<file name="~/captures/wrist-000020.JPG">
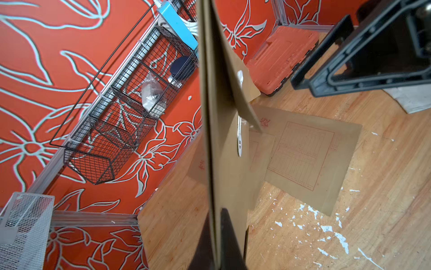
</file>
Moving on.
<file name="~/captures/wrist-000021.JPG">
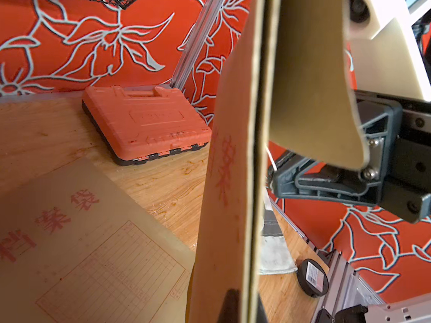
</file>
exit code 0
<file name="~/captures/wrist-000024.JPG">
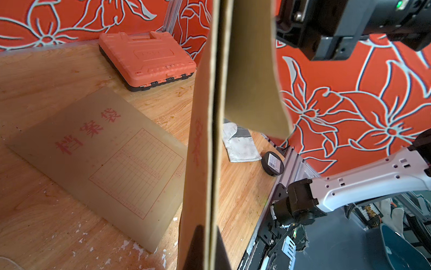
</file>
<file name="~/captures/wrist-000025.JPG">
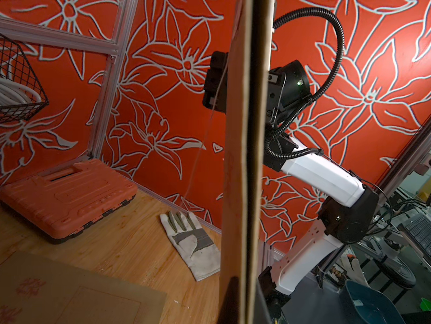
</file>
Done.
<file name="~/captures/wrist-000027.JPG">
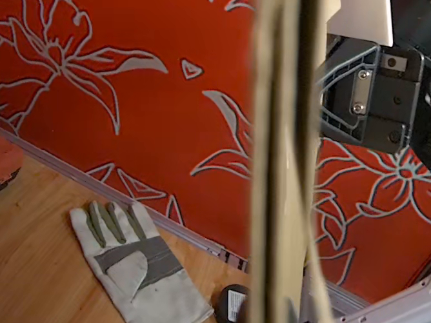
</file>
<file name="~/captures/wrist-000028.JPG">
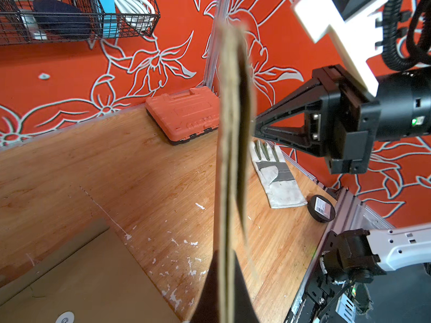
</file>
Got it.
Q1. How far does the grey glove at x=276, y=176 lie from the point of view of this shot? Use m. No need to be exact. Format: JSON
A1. {"result_m": 0.61}

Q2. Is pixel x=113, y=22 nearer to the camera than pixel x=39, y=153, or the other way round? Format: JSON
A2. {"result": "pixel x=113, y=22"}

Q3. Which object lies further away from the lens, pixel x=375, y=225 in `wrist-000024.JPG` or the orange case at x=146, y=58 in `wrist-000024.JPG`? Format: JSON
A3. {"result": "pixel x=375, y=225 in `wrist-000024.JPG`"}

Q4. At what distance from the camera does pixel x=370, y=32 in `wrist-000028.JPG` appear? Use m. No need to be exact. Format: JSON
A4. {"result_m": 0.13}

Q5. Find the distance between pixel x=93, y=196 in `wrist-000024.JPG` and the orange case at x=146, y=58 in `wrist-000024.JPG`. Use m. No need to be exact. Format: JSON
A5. {"result_m": 0.39}

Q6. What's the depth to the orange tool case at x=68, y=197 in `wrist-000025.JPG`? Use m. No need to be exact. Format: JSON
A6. {"result_m": 0.64}

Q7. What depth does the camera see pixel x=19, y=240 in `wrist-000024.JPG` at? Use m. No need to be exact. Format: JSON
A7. {"result_m": 0.27}

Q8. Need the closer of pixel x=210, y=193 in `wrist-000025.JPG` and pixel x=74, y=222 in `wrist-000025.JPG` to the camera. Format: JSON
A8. {"result": "pixel x=74, y=222 in `wrist-000025.JPG`"}

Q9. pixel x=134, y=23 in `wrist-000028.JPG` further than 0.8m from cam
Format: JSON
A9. {"result": false}

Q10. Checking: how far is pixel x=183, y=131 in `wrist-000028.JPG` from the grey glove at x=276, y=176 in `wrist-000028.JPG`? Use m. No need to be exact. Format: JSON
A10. {"result_m": 0.34}

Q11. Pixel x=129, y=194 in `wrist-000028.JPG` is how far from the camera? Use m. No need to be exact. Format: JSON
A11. {"result_m": 0.47}

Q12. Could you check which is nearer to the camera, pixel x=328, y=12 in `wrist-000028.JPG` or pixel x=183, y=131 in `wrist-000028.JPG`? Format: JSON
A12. {"result": "pixel x=328, y=12 in `wrist-000028.JPG`"}

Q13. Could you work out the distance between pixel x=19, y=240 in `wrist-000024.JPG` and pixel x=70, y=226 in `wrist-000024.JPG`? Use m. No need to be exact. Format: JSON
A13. {"result_m": 0.06}

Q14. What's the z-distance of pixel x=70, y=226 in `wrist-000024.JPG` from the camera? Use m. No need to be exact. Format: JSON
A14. {"result_m": 0.31}

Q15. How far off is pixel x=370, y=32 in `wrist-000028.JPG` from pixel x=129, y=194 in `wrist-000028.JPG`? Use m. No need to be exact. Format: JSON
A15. {"result_m": 0.50}

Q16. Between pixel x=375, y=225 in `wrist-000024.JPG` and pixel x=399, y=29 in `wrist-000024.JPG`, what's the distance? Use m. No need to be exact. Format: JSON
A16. {"result_m": 0.83}

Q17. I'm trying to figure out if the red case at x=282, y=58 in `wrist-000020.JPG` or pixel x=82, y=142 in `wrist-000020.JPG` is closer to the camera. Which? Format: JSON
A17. {"result": "pixel x=82, y=142 in `wrist-000020.JPG`"}

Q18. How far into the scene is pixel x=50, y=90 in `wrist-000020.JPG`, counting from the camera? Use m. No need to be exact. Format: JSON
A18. {"result_m": 0.41}

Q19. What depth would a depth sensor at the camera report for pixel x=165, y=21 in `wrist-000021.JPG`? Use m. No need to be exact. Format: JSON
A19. {"result_m": 0.71}

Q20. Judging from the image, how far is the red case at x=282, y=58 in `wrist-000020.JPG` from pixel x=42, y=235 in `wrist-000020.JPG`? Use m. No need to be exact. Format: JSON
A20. {"result_m": 0.88}

